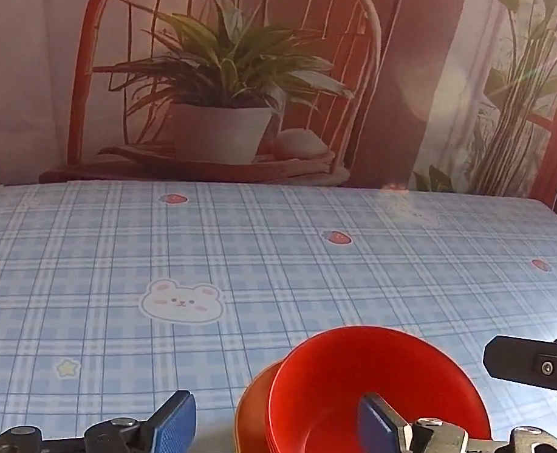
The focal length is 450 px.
How much distance lies between the spot at pixel 367,331 and the spot at pixel 63,200, point to point? Use inches. Roughly is fine.
Answer: Approximately 15 inches.
How much distance lies between the spot at pixel 166,362 and the spot at pixel 38,335, point to point? Use inches. Roughly is fine.
Answer: Approximately 4 inches.
How much distance lies between the spot at pixel 325,37 and the spot at pixel 126,25, point to point? Use inches. Roughly is fine.
Answer: Approximately 10 inches.
Which of the spot at pixel 166,362 and the spot at pixel 192,117 is at the front, depth-wise?
Answer: The spot at pixel 166,362.
am i right that the spot at pixel 38,335 is further from camera than the spot at pixel 367,331
Answer: Yes.
distance from camera to the spot at pixel 126,25? Use inches. Roughly is fine.
Answer: Approximately 20 inches.
What's the distance from my viewpoint to the spot at pixel 63,200? Use inches. Roughly is fine.
Answer: Approximately 18 inches.
Tell me the distance from the camera to the spot at pixel 325,37. Use inches. Roughly is fine.
Answer: Approximately 23 inches.
